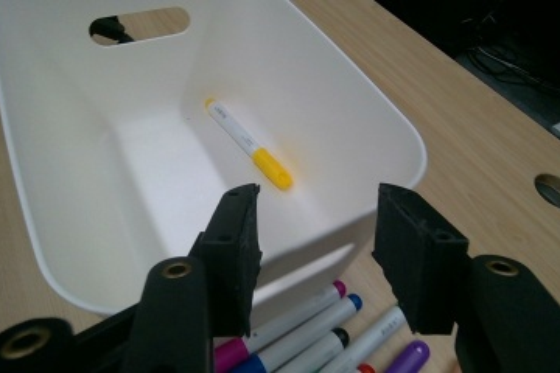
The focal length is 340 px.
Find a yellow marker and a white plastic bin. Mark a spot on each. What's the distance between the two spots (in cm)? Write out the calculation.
Yellow marker: pixel (265, 160), depth ≈ 31.9 cm
White plastic bin: pixel (128, 162), depth ≈ 31.7 cm
Gap in the image plane ≈ 12.9 cm
Depth gap = 31.9 − 31.7 = 0.2 cm
Total distance = √(gap in the image plane² + depth gap²) = √(12.9² + 0.2²) = 12.9 cm
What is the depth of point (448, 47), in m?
1.61
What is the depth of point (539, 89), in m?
1.65
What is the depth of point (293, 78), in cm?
27.3
